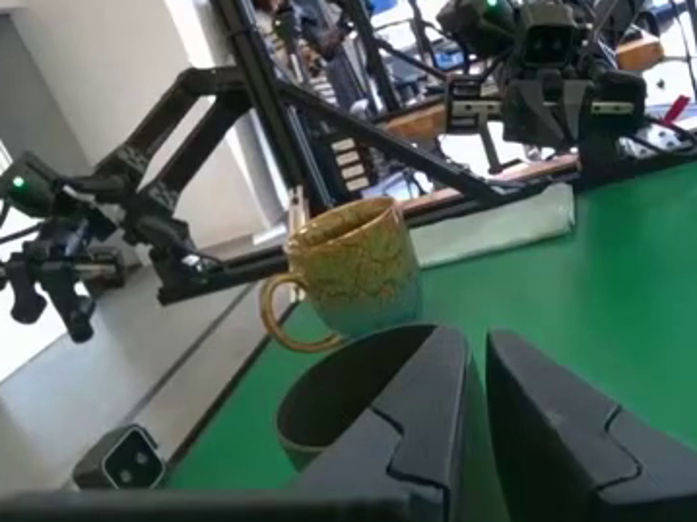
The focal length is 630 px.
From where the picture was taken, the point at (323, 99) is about 0.760 metres away.
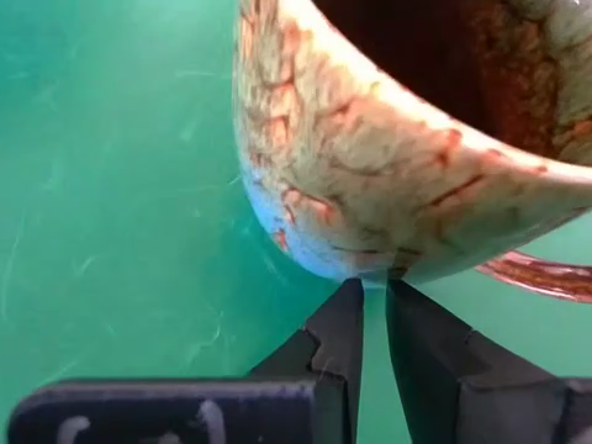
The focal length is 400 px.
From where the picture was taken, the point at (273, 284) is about 0.151 metres away.
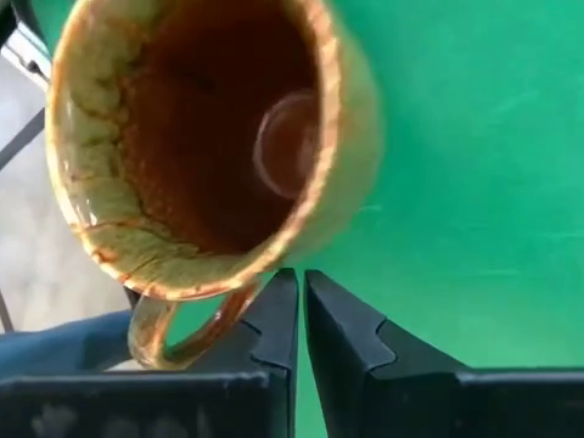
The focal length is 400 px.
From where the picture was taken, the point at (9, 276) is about 1.391 metres away.
